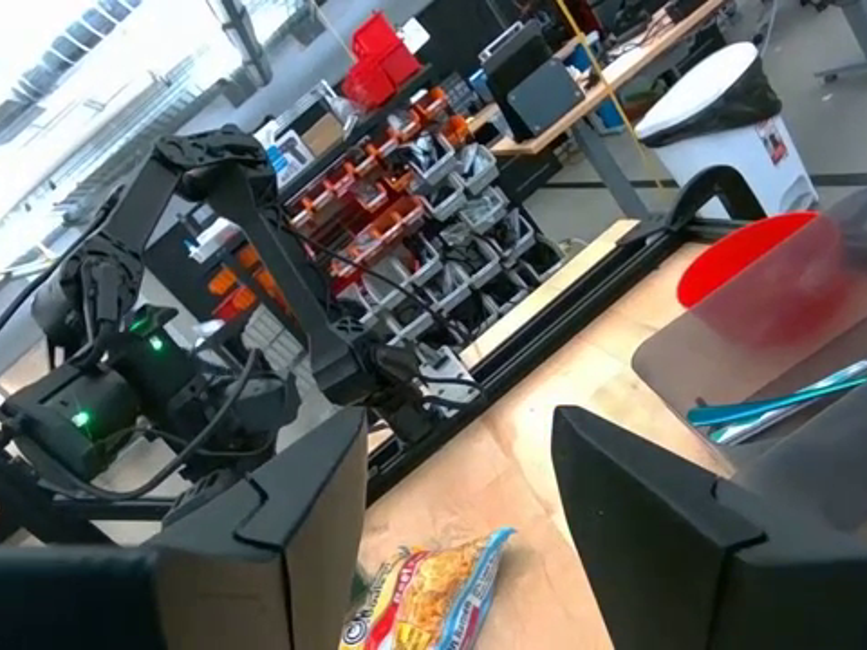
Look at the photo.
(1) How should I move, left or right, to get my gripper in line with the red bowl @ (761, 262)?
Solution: right
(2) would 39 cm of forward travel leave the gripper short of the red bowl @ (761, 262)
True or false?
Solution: false
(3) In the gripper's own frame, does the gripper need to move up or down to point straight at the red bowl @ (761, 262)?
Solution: down
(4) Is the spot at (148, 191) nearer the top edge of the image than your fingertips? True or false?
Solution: true
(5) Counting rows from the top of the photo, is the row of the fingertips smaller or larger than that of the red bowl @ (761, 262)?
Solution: larger
